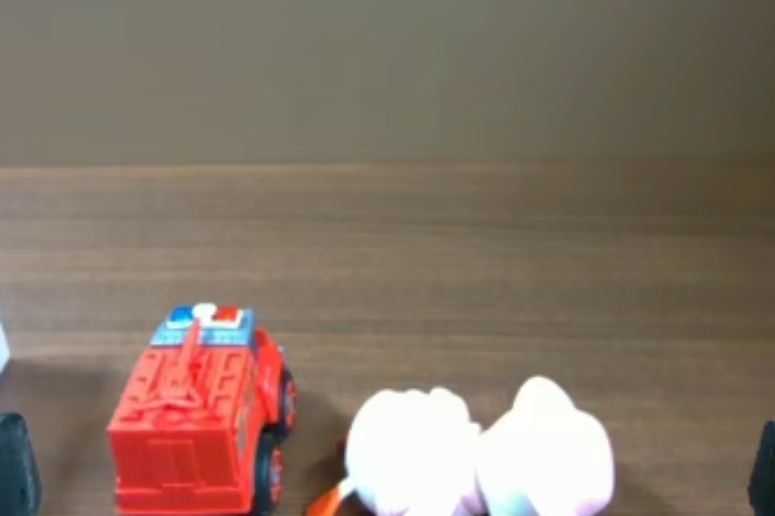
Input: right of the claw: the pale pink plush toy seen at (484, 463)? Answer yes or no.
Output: Yes
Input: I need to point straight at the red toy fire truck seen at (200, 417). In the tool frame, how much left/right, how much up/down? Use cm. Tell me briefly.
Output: Go 7.8 centimeters left and 12.1 centimeters down.
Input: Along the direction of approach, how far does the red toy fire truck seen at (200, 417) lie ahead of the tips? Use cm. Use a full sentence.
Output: The gripper's remaining advance to be level with the red toy fire truck seen at (200, 417) is 13.8 centimeters.
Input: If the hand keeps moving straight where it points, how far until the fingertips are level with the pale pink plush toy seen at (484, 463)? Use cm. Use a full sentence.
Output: In the pointing direction, the distance still to close between the jaws and the pale pink plush toy seen at (484, 463) is 14.8 centimeters.
